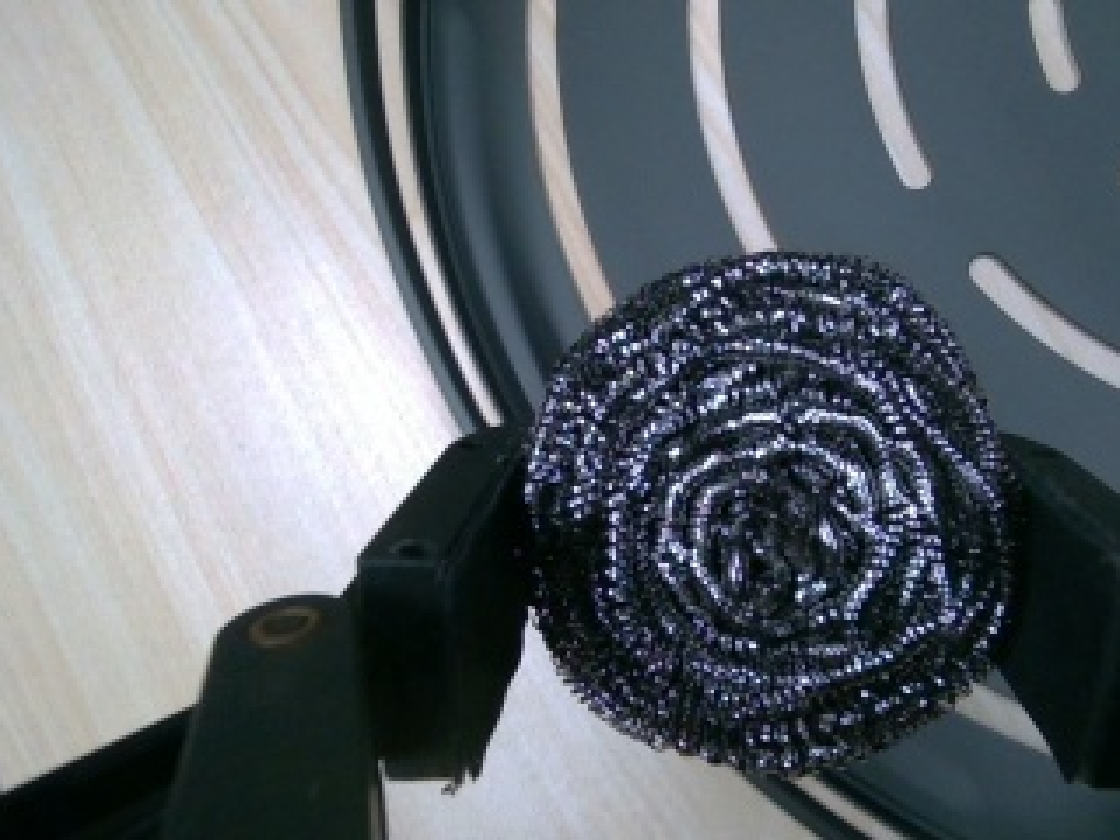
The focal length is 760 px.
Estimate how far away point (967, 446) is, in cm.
7.0
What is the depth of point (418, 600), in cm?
6.3
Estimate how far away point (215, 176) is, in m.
0.193
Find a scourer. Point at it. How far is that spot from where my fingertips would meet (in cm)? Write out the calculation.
Where the fingertips would meet: at (730, 478), depth: about 11.2 cm
Scourer: at (771, 484), depth: about 6.5 cm
Ahead = object depth - fingertip depth = 6.5 - 11.2 = -4.7 cm
Right of the fingertips: about 0.0 cm
Down from the fingertips: about -0.3 cm
Straight-line distance = sqrt(ahead^2 + right^2 + down^2) = sqrt((-4.7)^2 + 0.0^2 + (-0.3)^2) = 4.7 cm
